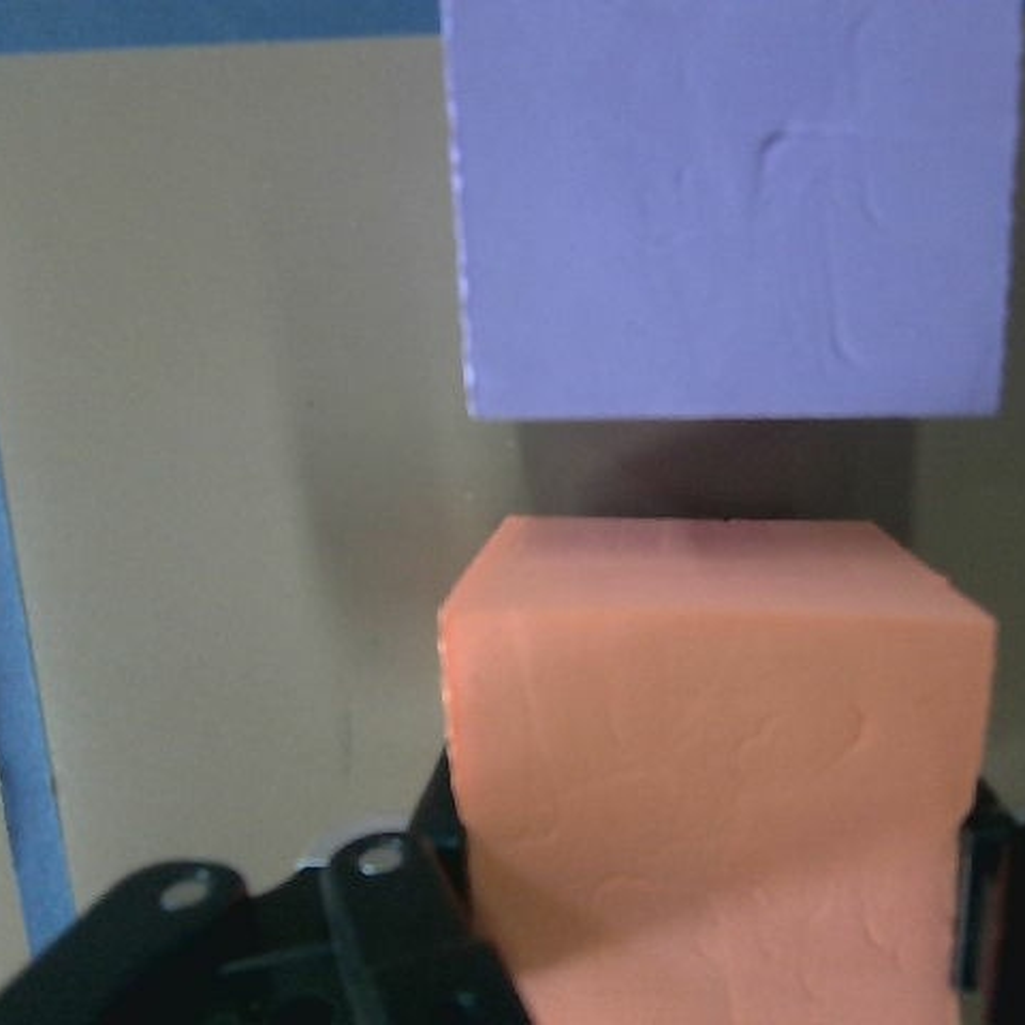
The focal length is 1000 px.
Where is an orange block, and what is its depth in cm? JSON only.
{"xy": [716, 724], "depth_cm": 11.2}
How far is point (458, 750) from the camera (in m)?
0.115
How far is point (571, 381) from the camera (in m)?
0.112
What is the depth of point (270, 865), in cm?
18.7
